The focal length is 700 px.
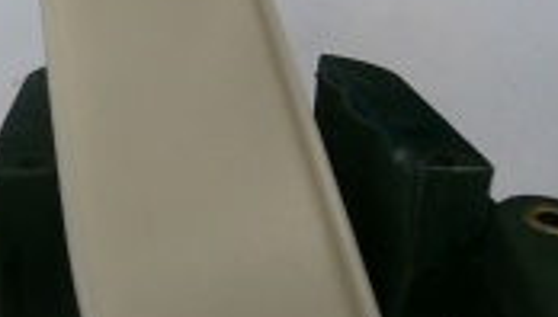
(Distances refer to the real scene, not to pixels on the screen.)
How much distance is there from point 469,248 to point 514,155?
0.21 m

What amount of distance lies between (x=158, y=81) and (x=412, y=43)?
0.27 meters

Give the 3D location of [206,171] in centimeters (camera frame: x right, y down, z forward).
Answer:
(-0.8, 0.1, 7.3)

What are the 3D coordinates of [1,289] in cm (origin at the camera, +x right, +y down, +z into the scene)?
(-2.8, 1.3, 6.6)

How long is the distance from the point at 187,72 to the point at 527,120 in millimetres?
247

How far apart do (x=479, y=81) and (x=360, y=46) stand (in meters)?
0.05

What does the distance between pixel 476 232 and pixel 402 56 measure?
0.815 ft

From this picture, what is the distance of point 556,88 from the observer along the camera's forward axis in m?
0.32

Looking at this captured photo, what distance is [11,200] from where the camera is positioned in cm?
7.6

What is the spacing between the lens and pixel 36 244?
77 millimetres

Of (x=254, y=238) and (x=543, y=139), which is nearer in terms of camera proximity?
(x=254, y=238)

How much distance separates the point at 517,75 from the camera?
323mm

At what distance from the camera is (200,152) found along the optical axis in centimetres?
7.5

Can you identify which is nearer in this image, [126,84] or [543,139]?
[126,84]

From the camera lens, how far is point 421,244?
84 millimetres

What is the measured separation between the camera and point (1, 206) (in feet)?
0.25

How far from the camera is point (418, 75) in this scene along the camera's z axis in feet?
1.04

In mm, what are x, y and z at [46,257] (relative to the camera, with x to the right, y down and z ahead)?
(-27, 12, 78)

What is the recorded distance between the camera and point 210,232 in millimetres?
70
